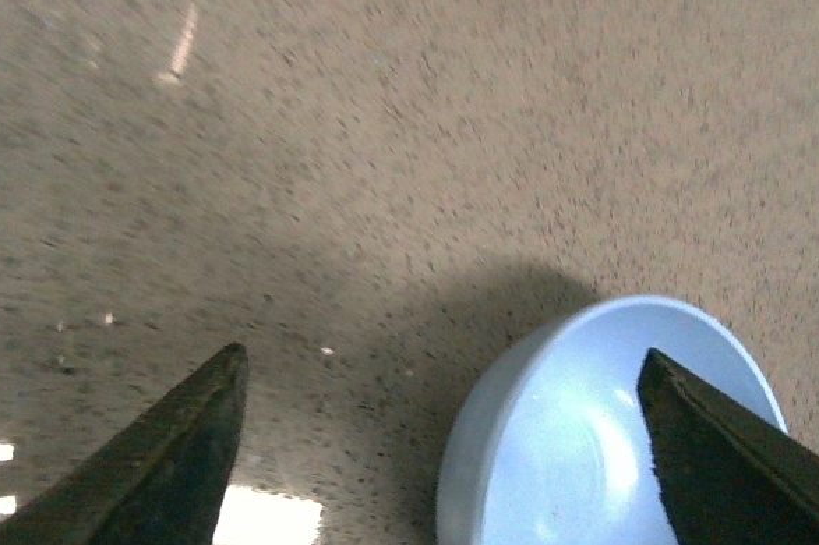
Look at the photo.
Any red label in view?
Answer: no
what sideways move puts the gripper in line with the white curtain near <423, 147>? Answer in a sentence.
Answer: I can't tell, because I don't see any white curtain.
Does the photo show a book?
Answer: no
